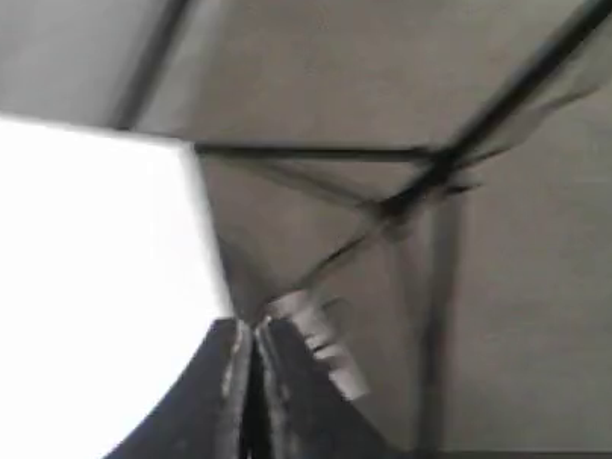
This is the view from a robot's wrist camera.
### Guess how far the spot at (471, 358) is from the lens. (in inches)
72.9 inches

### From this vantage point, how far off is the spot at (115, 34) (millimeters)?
1065 millimeters

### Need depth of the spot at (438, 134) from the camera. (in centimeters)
250.0 centimeters

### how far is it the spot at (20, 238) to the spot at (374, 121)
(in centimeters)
195.2 centimeters

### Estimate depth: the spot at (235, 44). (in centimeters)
226.2 centimeters

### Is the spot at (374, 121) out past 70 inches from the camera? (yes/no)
yes

